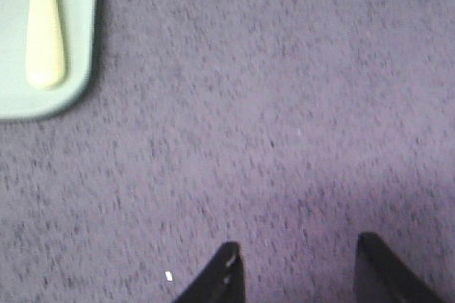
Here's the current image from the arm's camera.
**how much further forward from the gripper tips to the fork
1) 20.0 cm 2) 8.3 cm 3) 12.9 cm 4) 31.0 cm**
1)

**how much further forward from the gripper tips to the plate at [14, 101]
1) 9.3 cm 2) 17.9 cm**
2)

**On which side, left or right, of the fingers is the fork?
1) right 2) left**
2)

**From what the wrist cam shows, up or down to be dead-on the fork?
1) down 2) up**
2)

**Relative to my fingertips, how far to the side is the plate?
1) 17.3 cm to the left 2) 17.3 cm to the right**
1)

